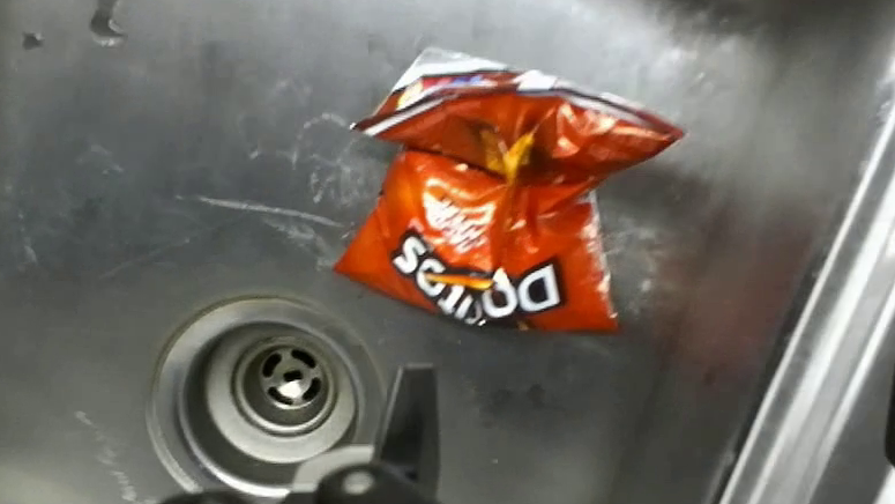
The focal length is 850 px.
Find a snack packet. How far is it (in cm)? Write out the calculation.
Pixel: (475, 243)
Endpoints: (455, 318), (536, 73)
Size in the image = sqrt((536 - 455)^2 + (318 - 73)^2) = 258 px
Actual size ≈ 10.7 cm
Depth = focal length * actual size / size in the image = 850 * 10.7 / 258 = 35.3 cm
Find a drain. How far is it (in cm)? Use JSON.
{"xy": [263, 385], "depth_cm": 41.6}
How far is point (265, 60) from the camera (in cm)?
37.7
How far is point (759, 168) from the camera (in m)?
0.35
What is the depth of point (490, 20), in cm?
36.9
